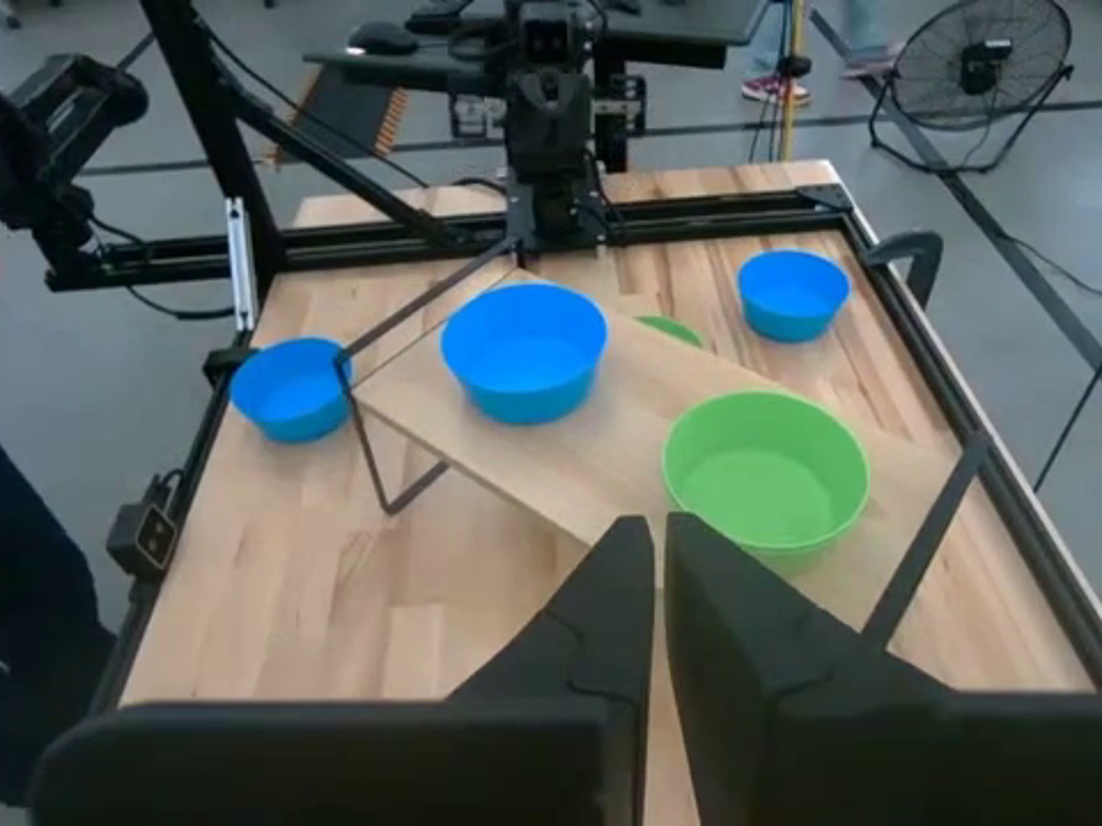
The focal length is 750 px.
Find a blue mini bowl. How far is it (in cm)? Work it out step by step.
Pixel: (285, 391)
Endpoints: (233, 400), (338, 384)
Size in the image = √((338 − 233)² + (400 − 384)²) = 106 px
True size ≈ 10.0 cm
Distance from the camera = focal length × true size ÷ size in the image = 750 × 10.0 ÷ 106 = 70.8 cm
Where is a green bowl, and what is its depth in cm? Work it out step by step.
Pixel: (765, 469)
Endpoints: (685, 416), (853, 523)
Size in the image = √((853 − 685)² + (523 − 416)²) = 199 px
True size ≈ 11.8 cm
Distance from the camera = focal length × true size ÷ size in the image = 750 × 11.8 ÷ 199 = 44.5 cm
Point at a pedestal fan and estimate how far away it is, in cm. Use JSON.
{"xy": [979, 72], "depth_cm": 256.4}
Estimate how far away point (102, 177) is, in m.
2.897
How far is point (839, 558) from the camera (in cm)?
45.0
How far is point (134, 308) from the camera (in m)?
2.296
